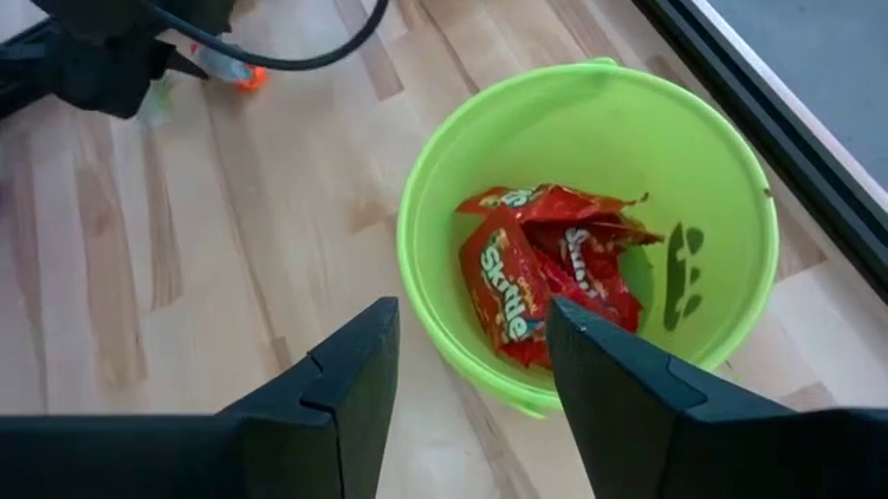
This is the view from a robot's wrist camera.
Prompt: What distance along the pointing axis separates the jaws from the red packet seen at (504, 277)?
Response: 10.7 cm

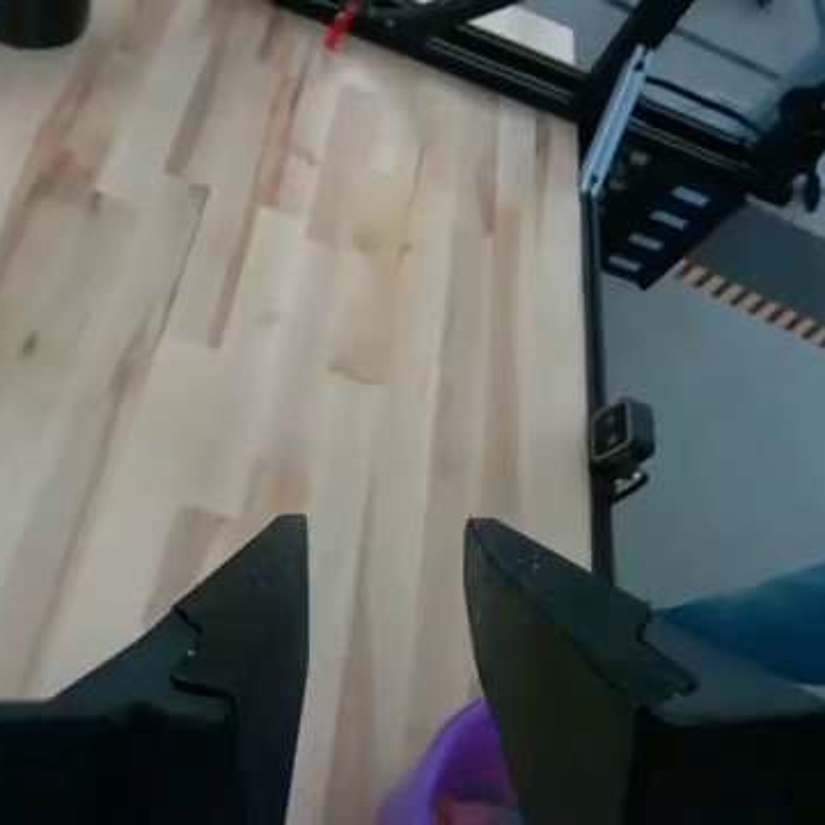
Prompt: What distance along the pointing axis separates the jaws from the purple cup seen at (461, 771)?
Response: 19.4 cm

